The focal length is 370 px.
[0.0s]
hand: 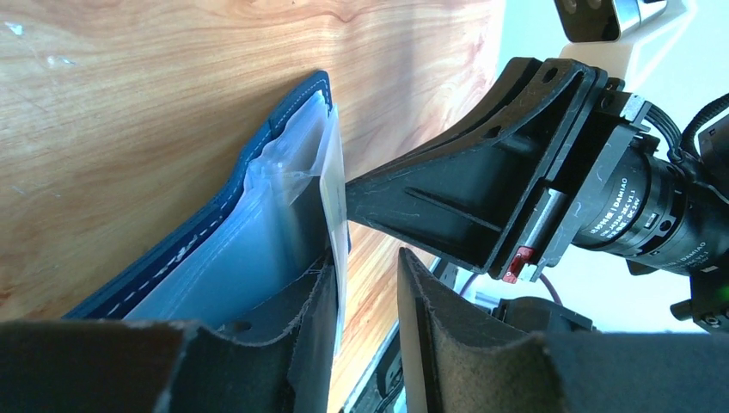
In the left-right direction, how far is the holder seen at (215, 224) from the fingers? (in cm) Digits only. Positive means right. -4.8
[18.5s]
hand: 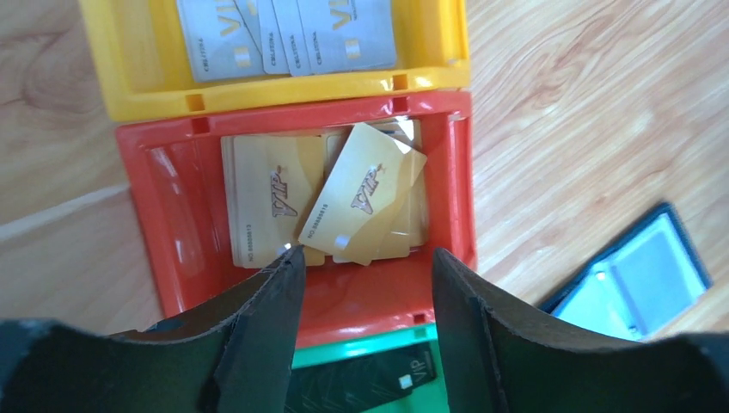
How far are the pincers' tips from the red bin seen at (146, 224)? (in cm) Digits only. 10.3
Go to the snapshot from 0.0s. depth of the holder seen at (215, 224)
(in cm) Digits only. 11.7
